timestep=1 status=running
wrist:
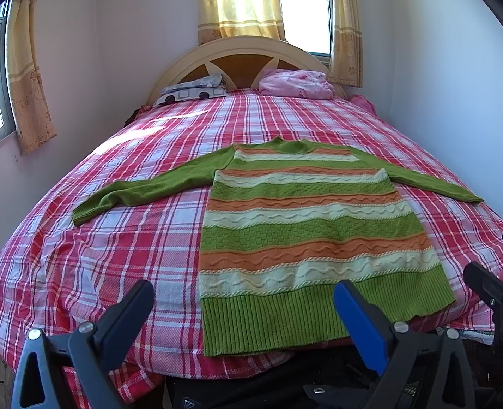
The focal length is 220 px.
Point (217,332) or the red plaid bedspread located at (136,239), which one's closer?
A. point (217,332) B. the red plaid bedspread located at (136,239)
A
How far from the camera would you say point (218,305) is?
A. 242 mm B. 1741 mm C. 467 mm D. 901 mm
A
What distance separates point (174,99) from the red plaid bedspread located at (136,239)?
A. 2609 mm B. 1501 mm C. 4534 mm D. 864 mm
B
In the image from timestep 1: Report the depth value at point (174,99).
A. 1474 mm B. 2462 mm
A
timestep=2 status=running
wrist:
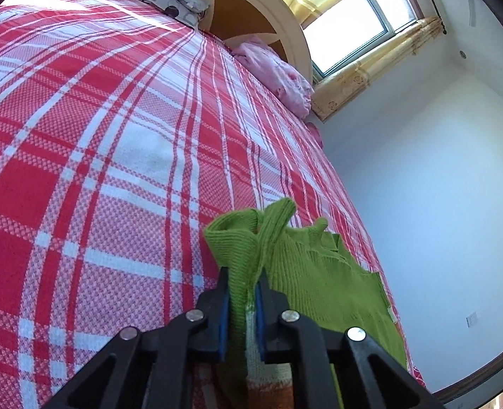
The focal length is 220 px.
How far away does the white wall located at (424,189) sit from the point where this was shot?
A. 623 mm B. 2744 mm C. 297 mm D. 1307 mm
D
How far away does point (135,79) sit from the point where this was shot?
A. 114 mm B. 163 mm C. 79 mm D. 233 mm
B
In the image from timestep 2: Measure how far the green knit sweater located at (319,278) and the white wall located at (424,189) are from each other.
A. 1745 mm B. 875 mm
A
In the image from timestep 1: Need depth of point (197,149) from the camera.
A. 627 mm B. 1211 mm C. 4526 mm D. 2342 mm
A
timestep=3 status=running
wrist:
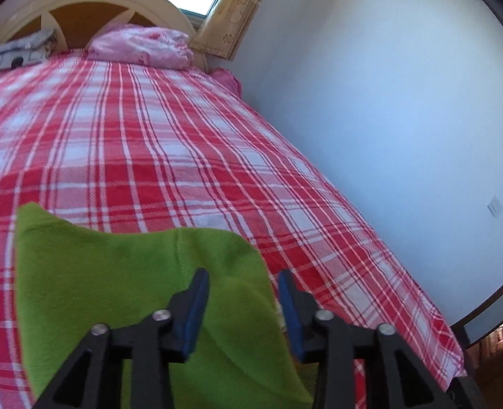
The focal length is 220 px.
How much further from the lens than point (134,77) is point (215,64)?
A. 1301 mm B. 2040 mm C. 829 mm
C
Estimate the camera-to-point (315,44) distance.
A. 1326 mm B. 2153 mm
A
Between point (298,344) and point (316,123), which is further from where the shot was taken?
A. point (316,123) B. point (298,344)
A
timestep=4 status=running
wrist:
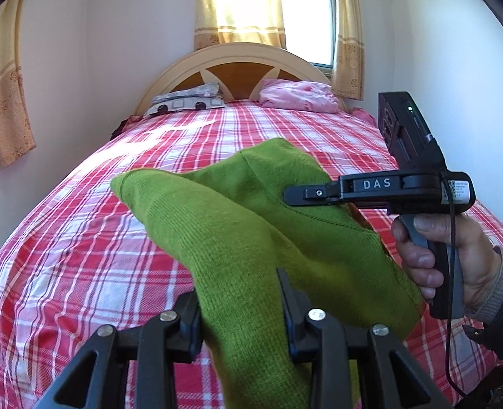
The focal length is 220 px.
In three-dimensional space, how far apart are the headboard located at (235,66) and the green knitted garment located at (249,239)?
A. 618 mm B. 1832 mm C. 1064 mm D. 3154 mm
B
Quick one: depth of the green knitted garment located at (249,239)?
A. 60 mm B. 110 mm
B
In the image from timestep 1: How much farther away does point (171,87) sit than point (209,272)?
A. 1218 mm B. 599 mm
A
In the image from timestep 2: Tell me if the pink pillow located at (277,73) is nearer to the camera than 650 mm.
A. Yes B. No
B
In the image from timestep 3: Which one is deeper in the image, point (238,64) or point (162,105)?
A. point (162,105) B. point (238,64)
B
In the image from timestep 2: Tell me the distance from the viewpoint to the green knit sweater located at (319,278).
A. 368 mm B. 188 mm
B
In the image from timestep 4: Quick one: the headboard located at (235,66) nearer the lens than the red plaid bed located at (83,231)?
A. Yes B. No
B
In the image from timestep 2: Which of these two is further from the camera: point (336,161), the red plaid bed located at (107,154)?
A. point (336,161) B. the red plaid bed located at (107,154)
A
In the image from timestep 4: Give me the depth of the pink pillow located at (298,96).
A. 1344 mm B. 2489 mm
A
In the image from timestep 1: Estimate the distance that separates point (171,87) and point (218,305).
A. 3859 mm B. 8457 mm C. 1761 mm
C
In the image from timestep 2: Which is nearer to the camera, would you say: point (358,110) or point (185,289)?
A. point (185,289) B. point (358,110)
A
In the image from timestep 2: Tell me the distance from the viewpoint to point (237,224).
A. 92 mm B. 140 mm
B
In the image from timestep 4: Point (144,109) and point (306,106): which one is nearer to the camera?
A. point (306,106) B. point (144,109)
A
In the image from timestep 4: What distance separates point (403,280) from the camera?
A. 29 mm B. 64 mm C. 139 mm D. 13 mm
C
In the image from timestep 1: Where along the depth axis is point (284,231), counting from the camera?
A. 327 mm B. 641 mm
A
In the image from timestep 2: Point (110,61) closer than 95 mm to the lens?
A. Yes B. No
B
